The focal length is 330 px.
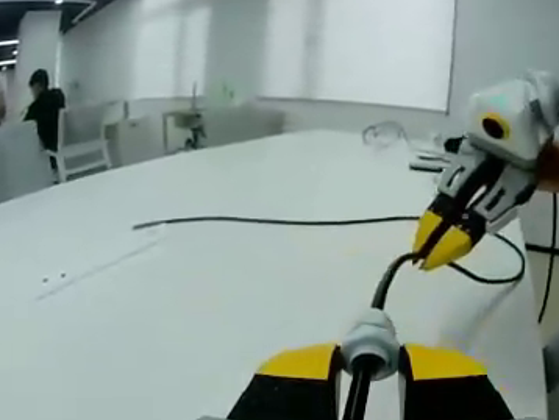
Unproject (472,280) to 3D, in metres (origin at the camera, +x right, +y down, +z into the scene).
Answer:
(0.268, 0.104, 0.404)

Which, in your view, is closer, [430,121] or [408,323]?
[408,323]

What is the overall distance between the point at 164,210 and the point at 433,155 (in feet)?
3.650

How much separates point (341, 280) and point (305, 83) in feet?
8.437

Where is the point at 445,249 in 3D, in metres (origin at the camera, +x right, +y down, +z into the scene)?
(0.139, 0.035, 0.254)

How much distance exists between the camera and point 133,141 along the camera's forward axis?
3.429 m

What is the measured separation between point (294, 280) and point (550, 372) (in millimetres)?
342

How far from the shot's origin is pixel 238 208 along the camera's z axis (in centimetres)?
71.4

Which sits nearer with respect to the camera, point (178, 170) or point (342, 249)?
point (342, 249)

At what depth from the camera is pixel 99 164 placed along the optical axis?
2689 millimetres

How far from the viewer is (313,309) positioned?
1.239 ft

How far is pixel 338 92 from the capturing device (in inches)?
101.59

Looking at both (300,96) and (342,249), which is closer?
(342,249)

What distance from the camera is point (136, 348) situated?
0.310 metres

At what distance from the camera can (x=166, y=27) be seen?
11.394 ft

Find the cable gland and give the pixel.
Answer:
(370, 342)

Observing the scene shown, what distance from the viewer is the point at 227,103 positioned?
127.82 inches

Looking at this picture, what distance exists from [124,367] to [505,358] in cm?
38.8
